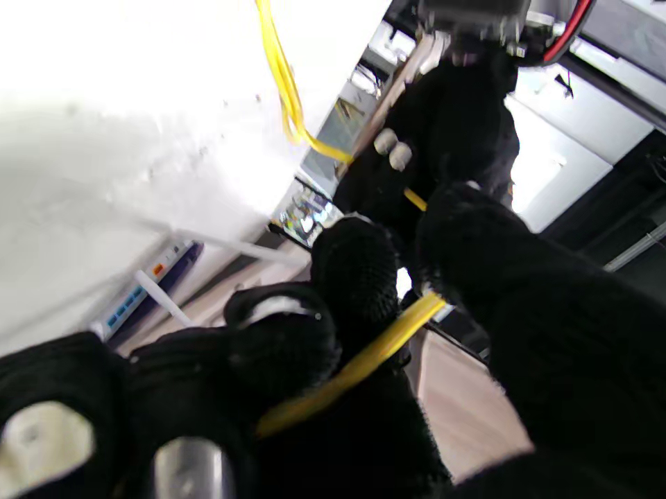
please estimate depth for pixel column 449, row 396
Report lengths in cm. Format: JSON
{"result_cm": 100.0}
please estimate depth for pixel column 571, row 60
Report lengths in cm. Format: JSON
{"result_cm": 88.5}
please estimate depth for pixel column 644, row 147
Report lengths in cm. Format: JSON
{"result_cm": 397.1}
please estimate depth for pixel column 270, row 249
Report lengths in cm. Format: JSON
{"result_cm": 110.7}
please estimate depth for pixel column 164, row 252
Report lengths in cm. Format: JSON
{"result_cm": 48.2}
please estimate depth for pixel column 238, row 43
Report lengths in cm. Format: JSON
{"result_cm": 35.3}
